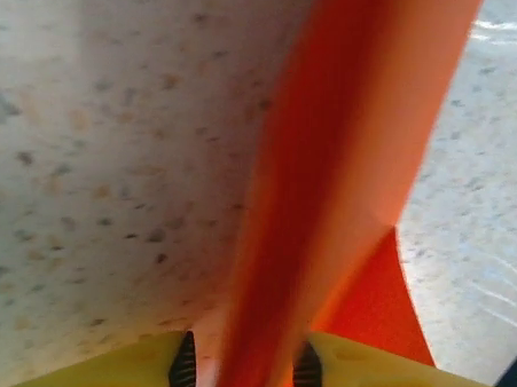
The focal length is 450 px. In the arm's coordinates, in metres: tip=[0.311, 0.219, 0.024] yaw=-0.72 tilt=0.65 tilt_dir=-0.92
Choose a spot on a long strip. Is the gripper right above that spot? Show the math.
Long strip: pixel (370, 66)
Where the gripper would land: (206, 309)
Error right in the picture ≈ 0.040 m
Error up in the picture ≈ 0.050 m
Picture right, in the arm's axes = (cos(yaw), sin(yaw)) = (cos(-0.72), sin(-0.72)) = (0.752, -0.659)
Picture up, in the arm's axes = (-sin(yaw), cos(yaw)) = (0.659, 0.752)
Move = error right × picture right + error up × picture up = 0.040 × (0.752, -0.659) + 0.050 × (0.659, 0.752) = (0.063, 0.011) m
Goal = tip + move = (0.311, 0.219) + (0.063, 0.011) = (0.374, 0.230) m
Distance to move = √(0.063² + 0.011²) = 0.064 m
Lined up (within 0.02 m)? 0.064 ≥ 0.02, so no
